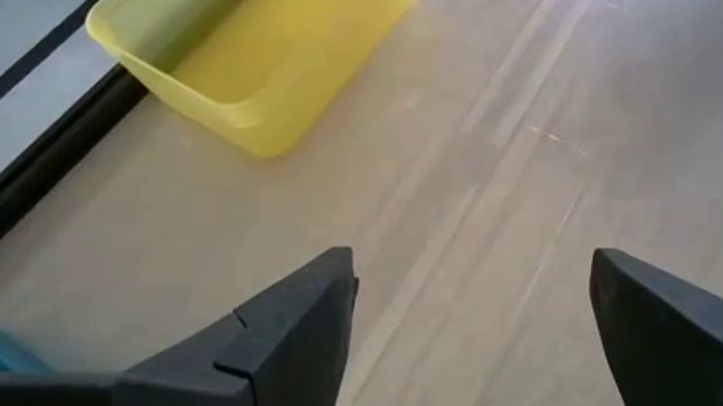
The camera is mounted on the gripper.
> Can you tell how far pixel column 492, row 142 is from the camera? Round it.
~31 centimetres
> Can you tell how far pixel column 619, row 114 is from the camera? Round it.
~31 centimetres
> Can you tell how far pixel column 401, row 230 is from the camera? Round it.
~30 centimetres
> Can you tell how far pixel column 299, row 5 is from the camera? Round it.
~38 centimetres
> Can you tell how far pixel column 241, row 340 is from the camera? Round it.
~7 centimetres
